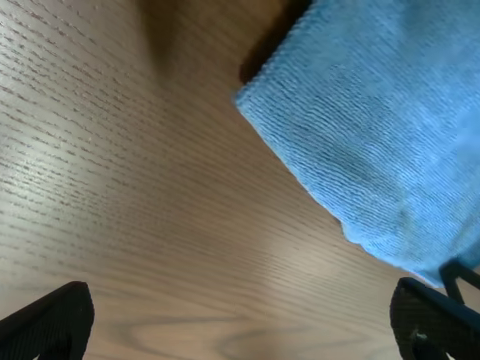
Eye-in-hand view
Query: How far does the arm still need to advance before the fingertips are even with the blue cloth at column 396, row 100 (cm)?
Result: 9.9
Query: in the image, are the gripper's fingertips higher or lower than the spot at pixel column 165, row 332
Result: higher
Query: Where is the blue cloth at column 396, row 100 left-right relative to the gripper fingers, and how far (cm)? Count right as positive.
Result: 8.4
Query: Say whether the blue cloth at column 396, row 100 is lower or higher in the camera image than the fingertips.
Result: higher
